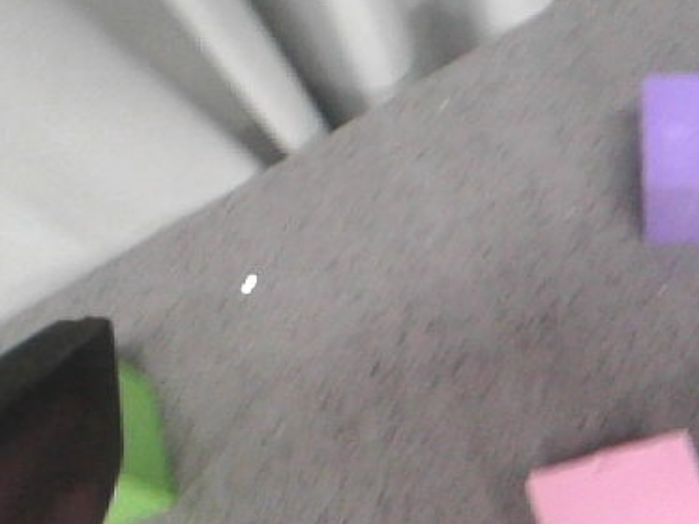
### Roughly how far is the spot at pixel x=115, y=261 from the spot at pixel x=293, y=83 in the actual scene?
Options: 90 millimeters | 133 millimeters
133 millimeters

### Is the spot at pixel x=229, y=0 nearer the camera than the spot at pixel x=115, y=261, or is it the reverse?
Options: the spot at pixel x=229, y=0 | the spot at pixel x=115, y=261
the spot at pixel x=229, y=0

### Camera-to-spot at pixel x=673, y=10 range?
Options: 914 millimeters | 1725 millimeters | 3254 millimeters | 485 millimeters
485 millimeters

### Looking at this photo, what's the depth of the spot at pixel x=255, y=408?
Options: 451 millimeters | 299 millimeters
451 millimeters

### Answer this for the image: the spot at pixel x=535, y=470 closer to the camera than the spot at pixel x=293, y=83?
Options: No | Yes
Yes

### What is the direct line distance between the spot at pixel x=229, y=0 and the spot at pixel x=535, y=470?
Options: 247 millimeters | 522 millimeters
247 millimeters

### What is the distance between the camera and the spot at pixel x=686, y=422?
Options: 183 millimeters | 396 millimeters
396 millimeters

### Distance between the spot at pixel x=255, y=408 and the spot at pixel x=673, y=10 please
Options: 561 millimeters | 166 millimeters | 1030 millimeters | 306 millimeters
306 millimeters

